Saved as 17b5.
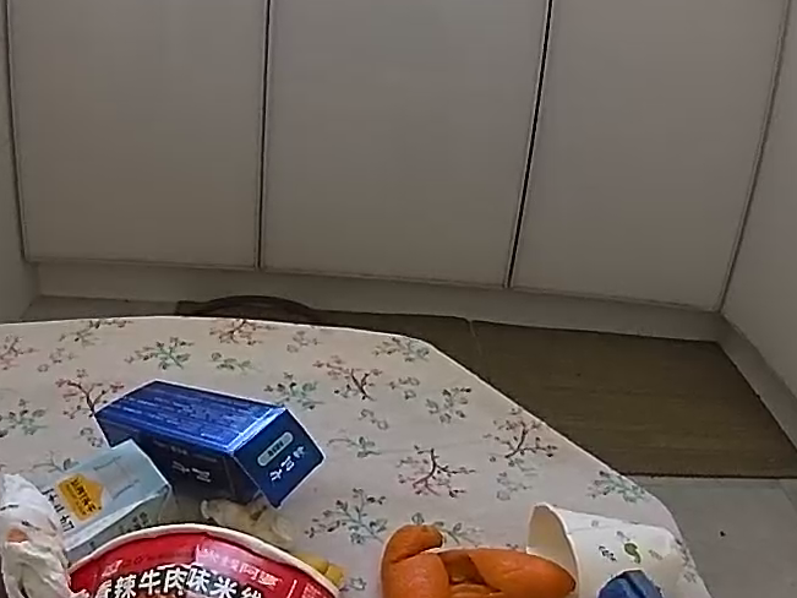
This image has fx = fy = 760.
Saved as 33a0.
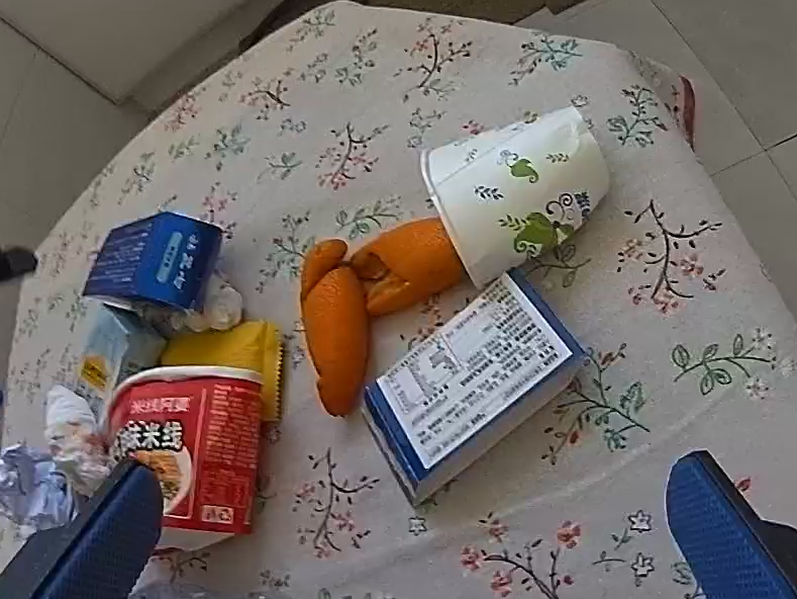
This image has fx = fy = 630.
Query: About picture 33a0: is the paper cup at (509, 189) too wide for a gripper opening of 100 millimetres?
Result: No.
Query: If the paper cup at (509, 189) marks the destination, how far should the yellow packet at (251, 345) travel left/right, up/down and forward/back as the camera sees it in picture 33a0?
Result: Right by 137 millimetres, up by 77 millimetres, back by 76 millimetres.
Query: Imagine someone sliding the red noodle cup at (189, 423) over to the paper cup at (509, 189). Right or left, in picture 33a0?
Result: Right.
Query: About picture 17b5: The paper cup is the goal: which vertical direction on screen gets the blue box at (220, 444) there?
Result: Down.
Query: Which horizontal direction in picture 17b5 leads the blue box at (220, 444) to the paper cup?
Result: Right.
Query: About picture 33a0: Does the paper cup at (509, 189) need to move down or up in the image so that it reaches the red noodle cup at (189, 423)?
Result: Down.
